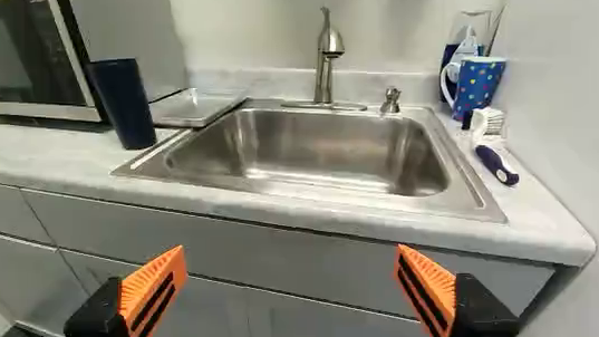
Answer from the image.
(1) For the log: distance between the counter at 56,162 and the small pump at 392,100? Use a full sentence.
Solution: A straight line from the counter at 56,162 to the small pump at 392,100 would be 80.8 cm long.
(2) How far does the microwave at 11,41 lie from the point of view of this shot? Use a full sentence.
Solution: In this image, the depth of the microwave at 11,41 is roughly 57.2 cm.
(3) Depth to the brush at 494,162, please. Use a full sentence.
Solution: The camera sees the brush at 494,162 at a depth of 45.1 cm.
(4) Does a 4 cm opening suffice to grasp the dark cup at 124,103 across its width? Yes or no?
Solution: no
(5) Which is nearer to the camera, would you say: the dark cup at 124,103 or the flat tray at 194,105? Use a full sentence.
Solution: The nearer to the camera, of the dark cup at 124,103 and the flat tray at 194,105, is the dark cup.
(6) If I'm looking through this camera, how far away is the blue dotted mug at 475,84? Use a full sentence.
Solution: Measured from the camera, the blue dotted mug at 475,84 is 61.0 cm away.
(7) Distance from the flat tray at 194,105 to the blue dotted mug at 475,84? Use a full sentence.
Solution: The segment joining the blue dotted mug at 475,84 and the flat tray at 194,105 has a length of 73.3 cm.
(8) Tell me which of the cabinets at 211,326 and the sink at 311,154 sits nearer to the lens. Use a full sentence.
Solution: Out of the cabinets at 211,326 and the sink at 311,154, closest to the camera is the cabinets.
